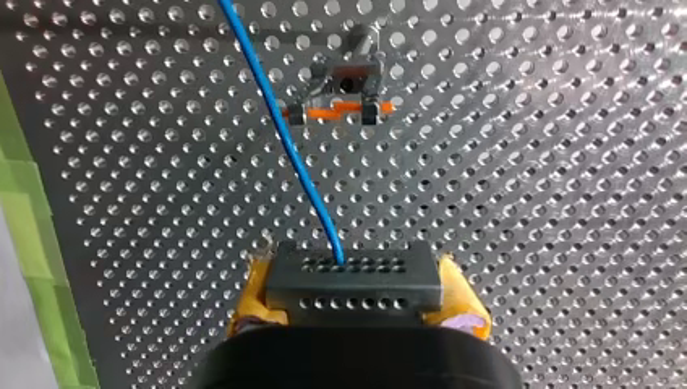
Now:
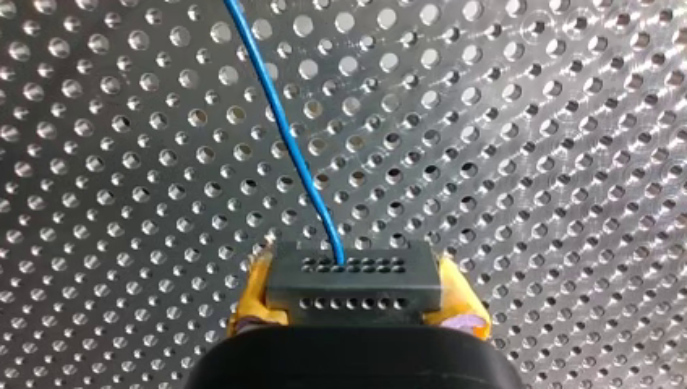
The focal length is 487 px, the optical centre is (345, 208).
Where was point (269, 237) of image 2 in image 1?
hidden
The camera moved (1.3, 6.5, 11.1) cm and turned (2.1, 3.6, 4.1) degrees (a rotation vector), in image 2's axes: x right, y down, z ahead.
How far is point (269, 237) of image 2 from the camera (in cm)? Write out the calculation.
Same point in image 1: hidden, so can't triangulate
Depth by eye ≈ 28.2 cm
